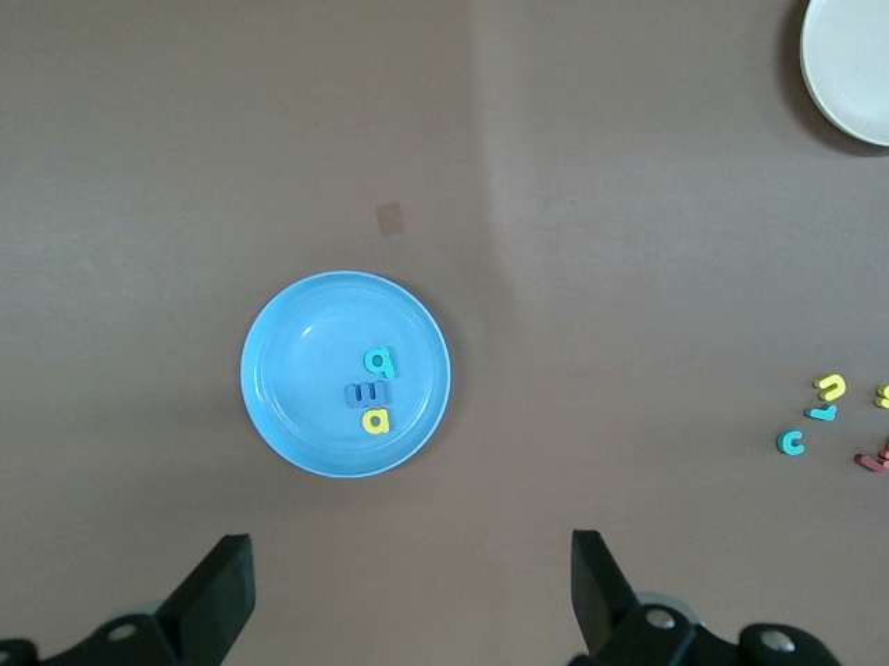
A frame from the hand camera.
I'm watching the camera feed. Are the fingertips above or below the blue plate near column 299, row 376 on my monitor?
below

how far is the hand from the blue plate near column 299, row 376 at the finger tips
38.9 cm

